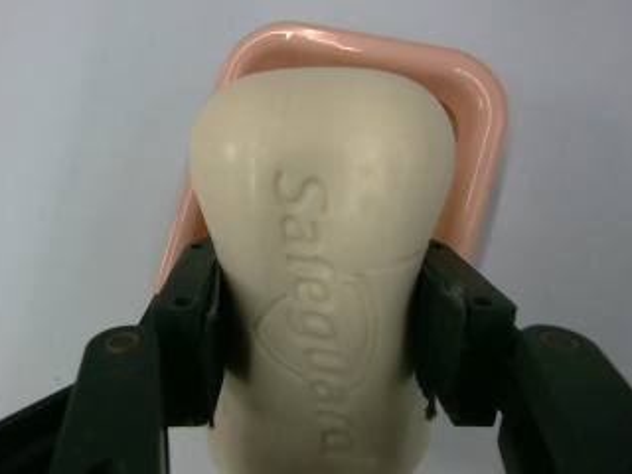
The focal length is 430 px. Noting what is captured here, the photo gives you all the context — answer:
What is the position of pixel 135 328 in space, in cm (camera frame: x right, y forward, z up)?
(-3.0, 7.0, -1.6)

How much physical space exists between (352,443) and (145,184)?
5.31 inches

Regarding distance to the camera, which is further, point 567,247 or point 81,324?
point 81,324

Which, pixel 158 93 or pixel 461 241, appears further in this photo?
pixel 158 93

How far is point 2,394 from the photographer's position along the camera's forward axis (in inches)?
6.93

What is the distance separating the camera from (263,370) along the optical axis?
0.082 metres

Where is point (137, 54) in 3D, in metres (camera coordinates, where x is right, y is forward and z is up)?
(-0.078, 0.179, 0.079)

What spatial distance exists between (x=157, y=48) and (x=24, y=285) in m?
0.119

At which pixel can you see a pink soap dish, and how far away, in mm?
(473, 129), 127 mm

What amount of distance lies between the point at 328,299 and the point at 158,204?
11.8 centimetres

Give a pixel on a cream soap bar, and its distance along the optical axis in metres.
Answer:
(324, 198), 0.075 metres

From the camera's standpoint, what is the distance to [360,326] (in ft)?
0.262

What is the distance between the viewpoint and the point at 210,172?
0.079m

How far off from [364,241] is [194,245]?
41 mm

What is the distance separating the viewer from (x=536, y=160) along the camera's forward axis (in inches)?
6.03

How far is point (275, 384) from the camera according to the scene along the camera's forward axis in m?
0.082

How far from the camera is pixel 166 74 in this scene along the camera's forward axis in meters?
0.176

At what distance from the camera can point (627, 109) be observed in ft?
0.493
